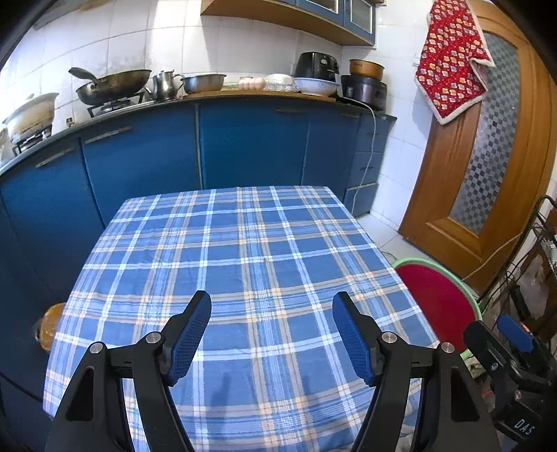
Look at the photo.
Could you work out the distance between the point at 419,269 and the checked tablecloth at 243,278? [cm] Reply in plain English. The checked tablecloth at 243,278 lies at a distance from the point at 419,269 of about 37.4 cm.
Could you work out the distance between the point at 112,201 and the point at 237,252? [cm] Reply in plain English. The point at 237,252 lies at a distance from the point at 112,201 of about 51.4 cm.
Could you work out the distance between the point at 110,251 and the point at 99,308? [cm] Reply in plain English. The point at 99,308 lies at a distance from the point at 110,251 of about 13.8 cm.
Could you work out the distance between the point at 140,195 and the point at 235,372? [cm] Reply in plain English. The point at 235,372 lies at a distance from the point at 140,195 of about 62.7 cm.
depth from camera for the point at 99,308
[cm] Reply in plain English. The point at 99,308 lies at roughly 23.1 cm from the camera.
